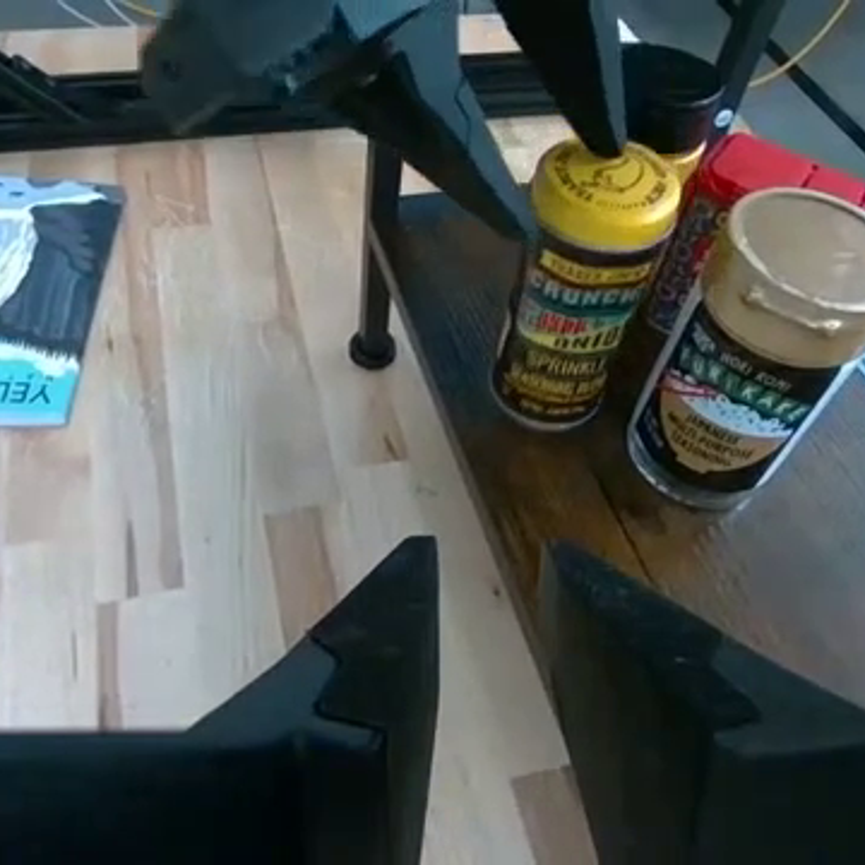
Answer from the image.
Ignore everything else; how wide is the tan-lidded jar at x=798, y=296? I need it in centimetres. 5.5
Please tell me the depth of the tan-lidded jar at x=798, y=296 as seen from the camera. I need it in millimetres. 230
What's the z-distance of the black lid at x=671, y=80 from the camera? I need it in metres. 0.296
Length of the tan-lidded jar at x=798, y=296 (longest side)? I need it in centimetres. 12.1
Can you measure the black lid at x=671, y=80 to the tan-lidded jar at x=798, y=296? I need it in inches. 4.6
